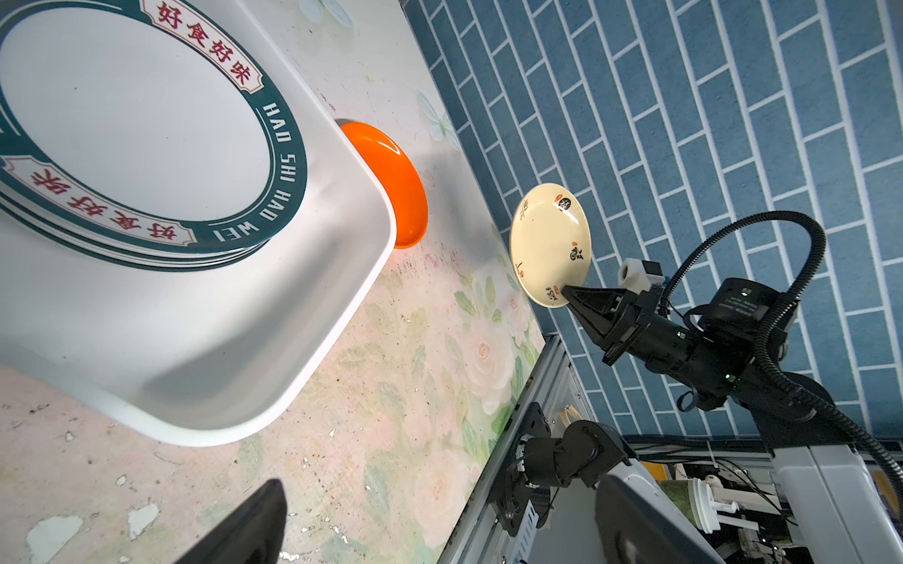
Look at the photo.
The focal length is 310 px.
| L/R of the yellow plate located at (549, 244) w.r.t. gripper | right |
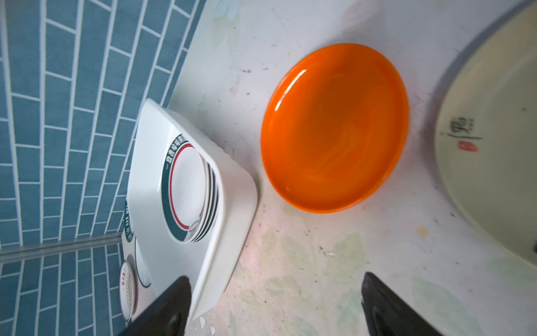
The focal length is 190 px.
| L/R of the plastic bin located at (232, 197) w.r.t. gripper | left |
